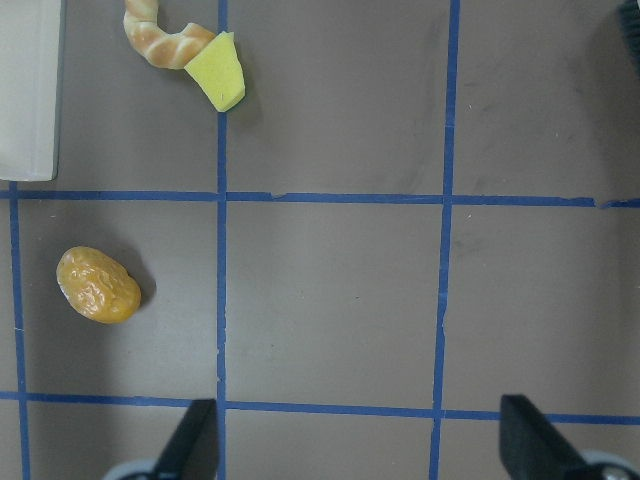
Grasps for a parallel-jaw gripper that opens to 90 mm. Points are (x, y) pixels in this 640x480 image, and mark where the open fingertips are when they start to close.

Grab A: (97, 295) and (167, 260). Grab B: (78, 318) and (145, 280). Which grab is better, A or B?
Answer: B

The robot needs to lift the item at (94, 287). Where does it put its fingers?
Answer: [[73, 312], [136, 266]]

